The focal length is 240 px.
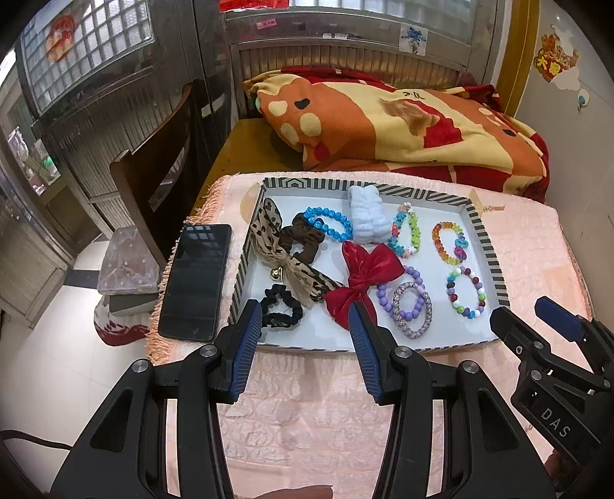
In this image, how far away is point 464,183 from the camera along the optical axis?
0.35 m

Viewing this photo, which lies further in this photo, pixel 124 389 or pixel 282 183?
pixel 282 183

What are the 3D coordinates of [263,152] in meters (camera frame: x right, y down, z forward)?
(-0.079, -0.192, 0.431)

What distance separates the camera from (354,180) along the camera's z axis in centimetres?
33.3

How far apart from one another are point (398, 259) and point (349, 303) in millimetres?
82

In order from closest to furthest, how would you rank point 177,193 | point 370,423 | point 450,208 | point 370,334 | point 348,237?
1. point 370,334
2. point 370,423
3. point 348,237
4. point 450,208
5. point 177,193

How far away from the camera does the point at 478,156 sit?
11.82 inches

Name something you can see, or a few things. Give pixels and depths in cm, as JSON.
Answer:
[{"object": "red bow", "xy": [360, 276], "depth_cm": 24.6}, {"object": "black scrunchie", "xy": [279, 309], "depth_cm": 24.9}]

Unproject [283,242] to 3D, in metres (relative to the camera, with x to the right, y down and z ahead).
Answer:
(-0.024, -0.010, 0.276)

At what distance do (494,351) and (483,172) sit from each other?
12.24 inches

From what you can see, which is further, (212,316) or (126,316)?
(126,316)

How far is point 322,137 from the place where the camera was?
0.31 metres

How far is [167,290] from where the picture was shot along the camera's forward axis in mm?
251

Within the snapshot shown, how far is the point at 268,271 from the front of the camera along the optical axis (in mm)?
273

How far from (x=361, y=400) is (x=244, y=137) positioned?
1.708ft

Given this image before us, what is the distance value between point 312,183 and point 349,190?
53 millimetres

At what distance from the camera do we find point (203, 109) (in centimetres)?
52.4

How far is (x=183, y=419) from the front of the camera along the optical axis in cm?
4.6
